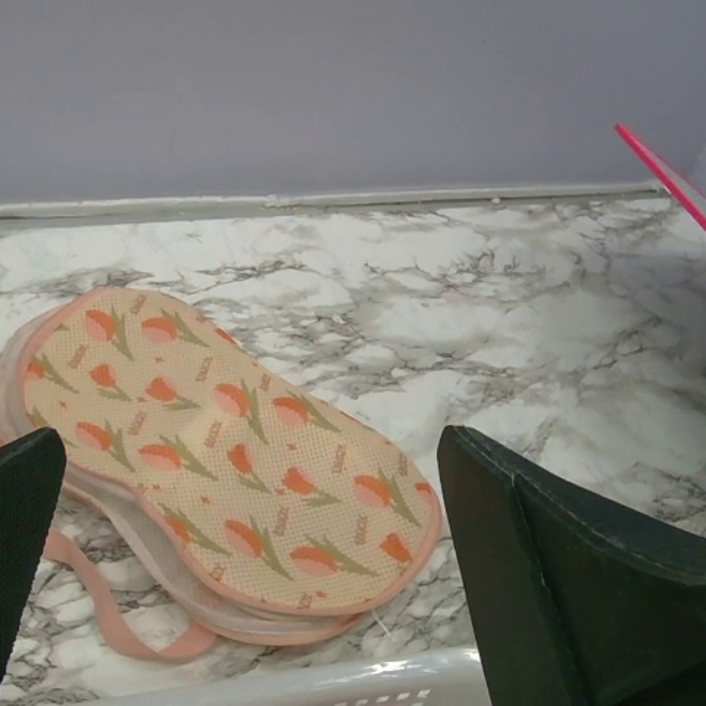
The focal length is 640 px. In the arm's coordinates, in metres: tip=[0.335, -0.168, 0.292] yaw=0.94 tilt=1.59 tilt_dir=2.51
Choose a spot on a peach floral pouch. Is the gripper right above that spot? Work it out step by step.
Peach floral pouch: at (272, 508)
Spot straight below the gripper: below the image
Gap right in the image ≈ 0.047 m
Gap up in the image ≈ 0.119 m
Image right, in the arm's axes = (cos(yaw), sin(yaw)) = (cos(0.94), sin(0.94)) = (0.590, 0.808)
Image up, in the arm's axes = (-sin(yaw), cos(yaw)) = (-0.808, 0.590)
Move = gap right × image right + gap up × image up = 0.047 × (0.590, 0.808) + 0.119 × (-0.808, 0.590) = (-0.068, 0.108) m
Target = tip + move = (0.335, -0.168) + (-0.068, 0.108) = (0.267, -0.060) m
Distance to move = √((-0.068)² + 0.108²) = 0.128 m
Lined up (within 0.02 m)? 0.128 ≥ 0.02, so no
